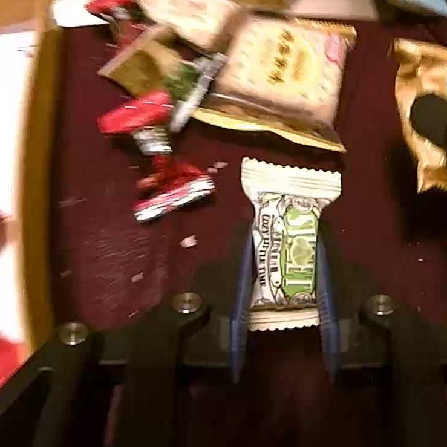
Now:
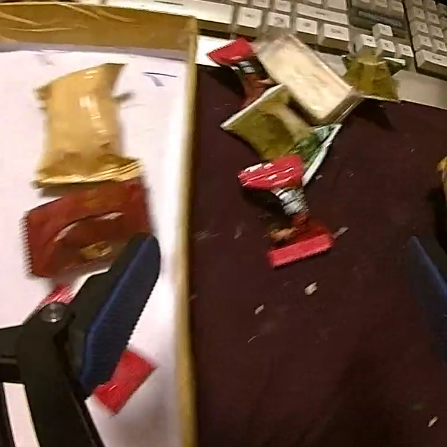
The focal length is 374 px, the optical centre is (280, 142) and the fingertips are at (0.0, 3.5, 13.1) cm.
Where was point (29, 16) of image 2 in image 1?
out of view
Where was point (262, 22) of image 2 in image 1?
out of view
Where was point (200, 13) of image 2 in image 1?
out of view
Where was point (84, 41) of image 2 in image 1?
out of view
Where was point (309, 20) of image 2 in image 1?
out of view
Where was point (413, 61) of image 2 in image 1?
out of view
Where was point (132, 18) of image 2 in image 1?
out of view
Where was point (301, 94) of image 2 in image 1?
[182, 26]
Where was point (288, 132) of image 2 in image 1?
[158, 69]
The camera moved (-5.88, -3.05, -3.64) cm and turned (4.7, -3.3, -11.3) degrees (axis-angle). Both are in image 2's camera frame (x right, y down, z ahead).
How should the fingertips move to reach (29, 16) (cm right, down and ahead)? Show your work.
Match in image 1: out of view, so can't triangulate
Estimated depth ~ 22.0 cm
Right of the camera ~ -18.7 cm
Down from the camera ~ -9.4 cm
From the fingertips = (right, down, depth) - fingertips = (-18.7, -9.4, 22.0) - (0.0, 3.5, 13.1) = (-18.7, -12.9, 8.9) cm
Between the fingers? no
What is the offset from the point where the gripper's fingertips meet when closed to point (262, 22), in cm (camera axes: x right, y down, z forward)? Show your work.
Match in image 1: out of view, so can't triangulate
Estimated depth ~ 28.7 cm
Right of the camera ~ -1.5 cm
Down from the camera ~ -9.6 cm
From the fingertips = (right, down, depth) - fingertips = (-1.5, -9.6, 28.7) - (0.0, 3.5, 13.1) = (-1.5, -13.1, 15.6) cm
Between the fingers? no
